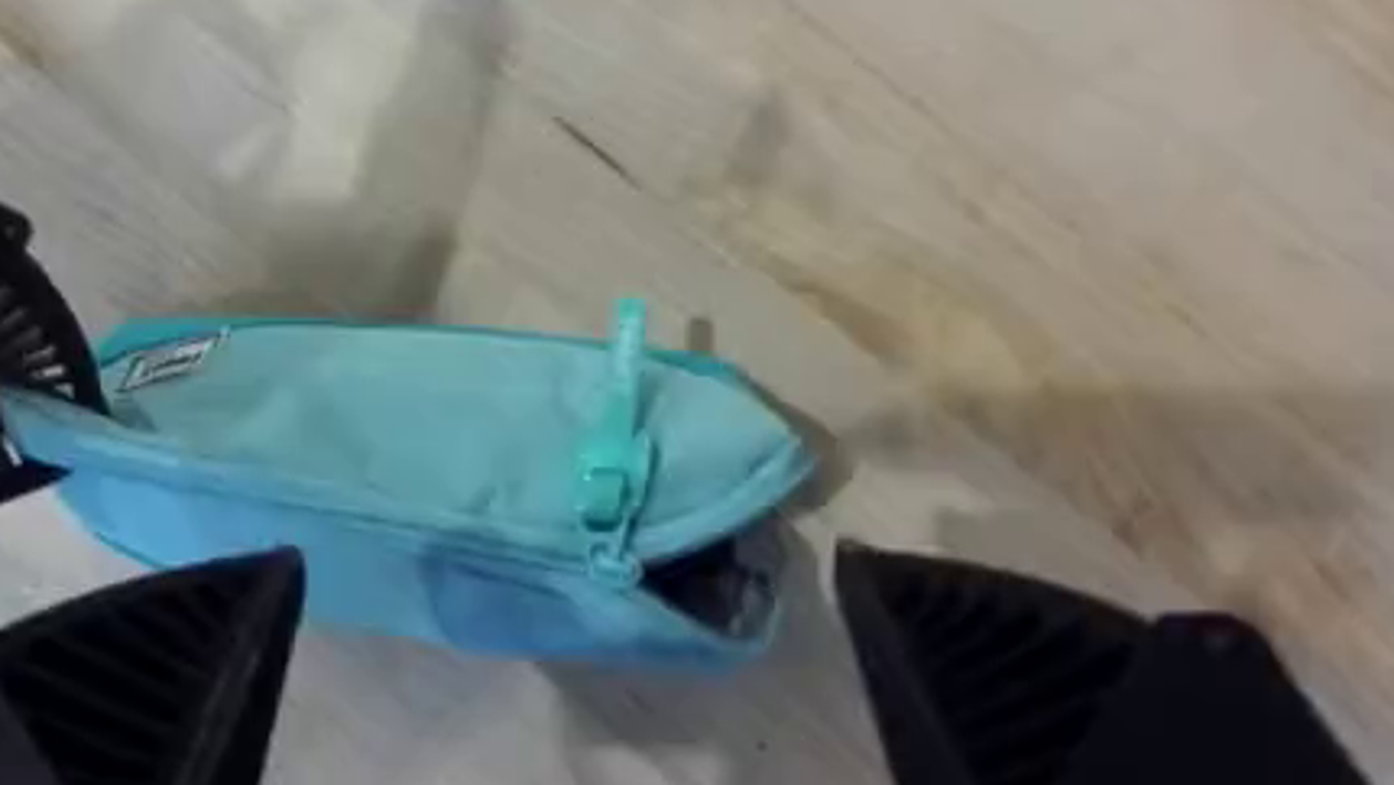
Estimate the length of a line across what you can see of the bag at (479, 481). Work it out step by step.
True size ≈ 19.3 cm
Opposite edges: (63, 481), (802, 481)
Size in the image = 802 − 63 = 739 px
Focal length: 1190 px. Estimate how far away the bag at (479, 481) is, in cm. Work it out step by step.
Depth = focal length × true size ÷ size in the image = 1190 × 19.3 ÷ 739 = 31.1 cm
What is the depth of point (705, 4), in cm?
34.8
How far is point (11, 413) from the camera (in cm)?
30.0
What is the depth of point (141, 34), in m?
0.39
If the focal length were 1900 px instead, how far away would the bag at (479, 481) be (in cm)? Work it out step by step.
Depth = focal length × true size ÷ size in the image = 1900 × 19.3 ÷ 739 = 49.6 cm
